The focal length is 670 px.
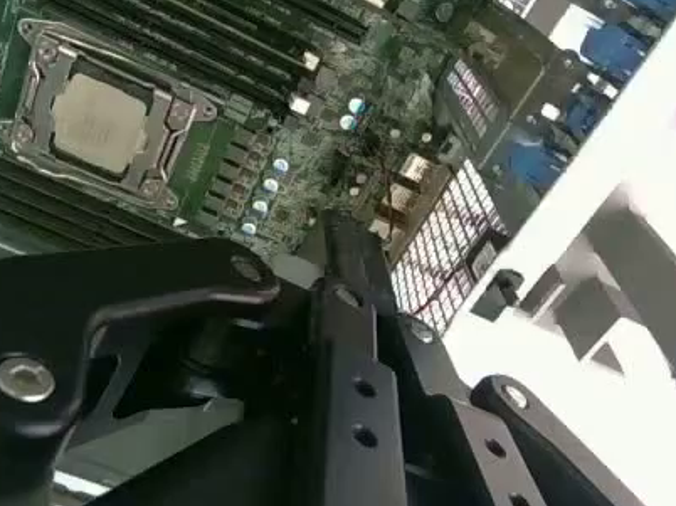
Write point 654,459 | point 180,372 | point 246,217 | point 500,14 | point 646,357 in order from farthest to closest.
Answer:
point 654,459
point 646,357
point 246,217
point 500,14
point 180,372

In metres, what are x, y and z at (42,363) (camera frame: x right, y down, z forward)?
(-0.034, 0.013, 0.074)

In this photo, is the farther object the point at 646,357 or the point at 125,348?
the point at 646,357

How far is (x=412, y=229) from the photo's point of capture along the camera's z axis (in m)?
0.336

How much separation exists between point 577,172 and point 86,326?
0.507ft

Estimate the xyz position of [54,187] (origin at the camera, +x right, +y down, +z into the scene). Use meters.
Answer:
(-0.154, -0.036, 0.355)

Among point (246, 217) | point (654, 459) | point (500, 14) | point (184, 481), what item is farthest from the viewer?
point (654, 459)

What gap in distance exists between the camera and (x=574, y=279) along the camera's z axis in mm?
406

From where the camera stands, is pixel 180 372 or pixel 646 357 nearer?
pixel 180 372

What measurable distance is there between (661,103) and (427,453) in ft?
0.436

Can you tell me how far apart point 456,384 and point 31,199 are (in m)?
0.309

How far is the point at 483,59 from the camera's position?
0.273 metres

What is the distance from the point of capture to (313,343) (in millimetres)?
105

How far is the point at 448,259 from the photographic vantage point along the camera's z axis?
0.275m

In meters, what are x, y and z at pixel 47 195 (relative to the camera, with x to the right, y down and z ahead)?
(-0.159, -0.032, 0.358)

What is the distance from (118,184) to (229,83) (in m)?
0.081

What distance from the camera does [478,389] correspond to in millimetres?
123

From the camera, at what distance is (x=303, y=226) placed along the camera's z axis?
0.372 m

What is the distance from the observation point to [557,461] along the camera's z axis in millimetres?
110

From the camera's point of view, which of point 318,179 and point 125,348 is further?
point 318,179

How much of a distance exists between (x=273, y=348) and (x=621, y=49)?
0.153m

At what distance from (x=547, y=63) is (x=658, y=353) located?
28.0 cm

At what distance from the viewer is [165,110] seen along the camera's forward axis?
0.331 meters
